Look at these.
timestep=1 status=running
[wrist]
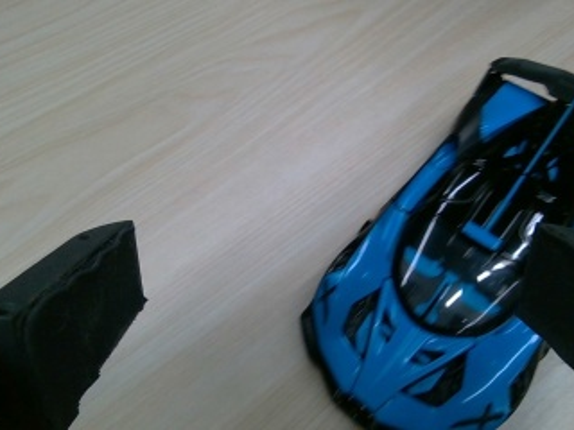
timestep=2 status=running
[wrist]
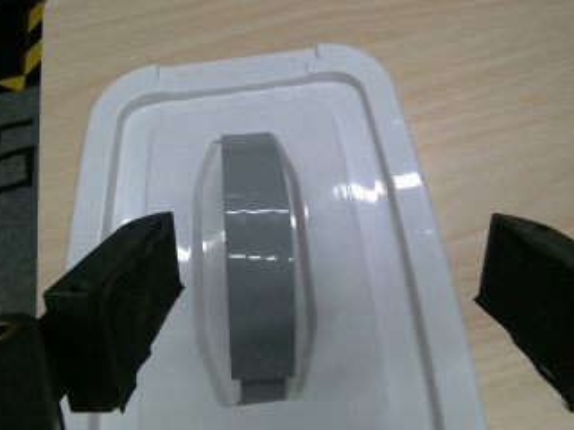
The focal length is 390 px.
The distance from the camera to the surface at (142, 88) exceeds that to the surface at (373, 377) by 62 millimeters.
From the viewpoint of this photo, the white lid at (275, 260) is 138 millimeters away.
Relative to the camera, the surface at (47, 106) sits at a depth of 236 millimeters.
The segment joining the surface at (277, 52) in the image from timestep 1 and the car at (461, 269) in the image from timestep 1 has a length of 158 millimeters.
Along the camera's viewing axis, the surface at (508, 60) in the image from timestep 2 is 223 millimeters out.
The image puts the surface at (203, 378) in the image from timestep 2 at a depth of 167 millimeters.
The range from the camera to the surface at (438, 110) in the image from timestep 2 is 213 millimeters.
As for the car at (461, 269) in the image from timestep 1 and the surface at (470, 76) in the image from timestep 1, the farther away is the surface at (470, 76) in the image from timestep 1.
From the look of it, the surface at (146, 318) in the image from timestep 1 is 154 millimeters from the camera.
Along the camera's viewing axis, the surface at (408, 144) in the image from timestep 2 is 197 millimeters out.
